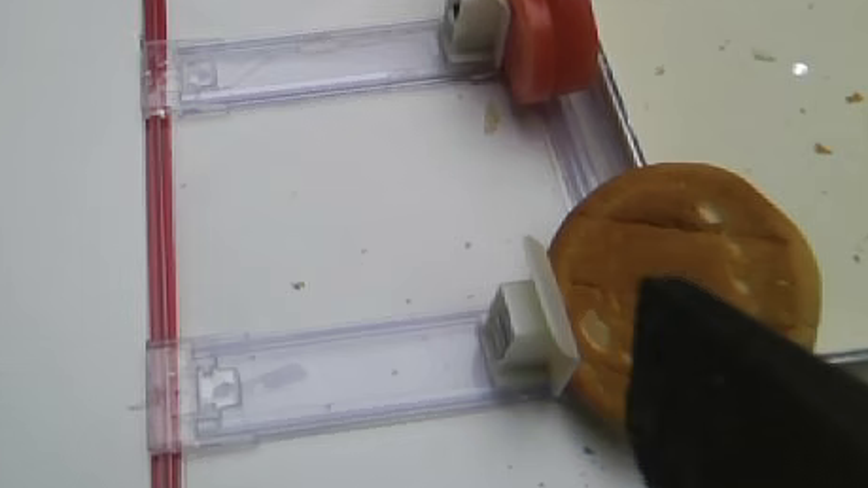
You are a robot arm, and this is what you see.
<question>By how much should the gripper move forward to bring its tips level with the red strip near (159, 157)? Use a full sentence.</question>
<answer>To be level with the red strip near (159, 157), the gripper must still advance 25.1 cm.</answer>
<question>Would you say the red strip near (159, 157) is left or right of the gripper? Use a full sentence.</question>
<answer>In the photo, the red strip near (159, 157) is found to the left of the gripper.</answer>
